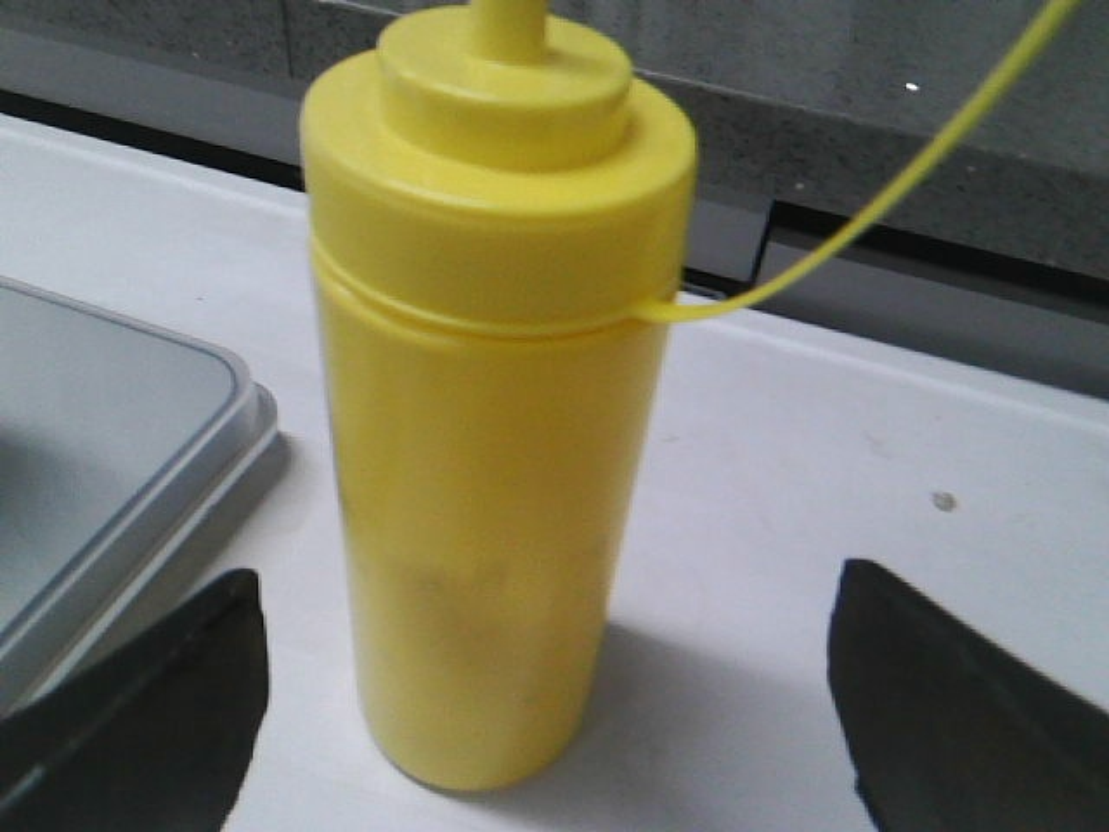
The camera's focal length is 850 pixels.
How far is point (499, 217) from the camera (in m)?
0.11
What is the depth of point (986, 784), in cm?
7.6
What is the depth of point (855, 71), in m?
0.37
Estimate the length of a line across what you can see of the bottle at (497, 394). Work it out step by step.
Physical span ≈ 5.6 cm
Edge pixels: (331, 409), (657, 380)
Span in pixels = √((657 - 331)² + (409 - 380)²) = 327 px
